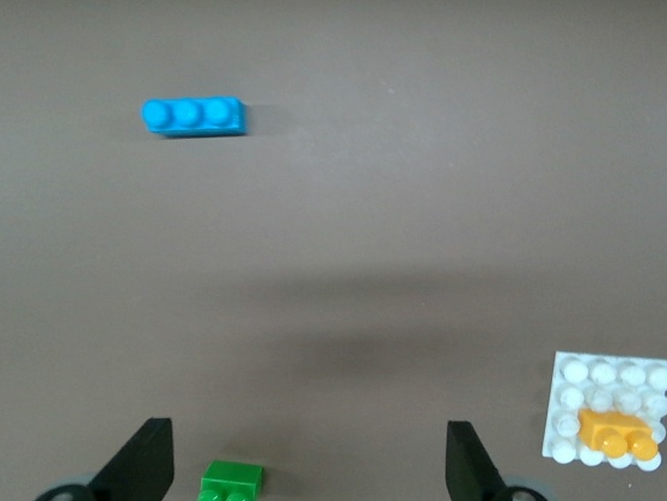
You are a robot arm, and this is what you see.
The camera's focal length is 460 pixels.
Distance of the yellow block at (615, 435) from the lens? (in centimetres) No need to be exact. 48
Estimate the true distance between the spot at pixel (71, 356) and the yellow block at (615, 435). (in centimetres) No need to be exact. 62
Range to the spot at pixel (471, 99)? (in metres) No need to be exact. 0.49
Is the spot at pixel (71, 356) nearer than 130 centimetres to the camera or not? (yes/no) yes
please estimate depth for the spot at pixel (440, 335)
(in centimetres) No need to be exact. 52
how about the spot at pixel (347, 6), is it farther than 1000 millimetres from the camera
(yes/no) no
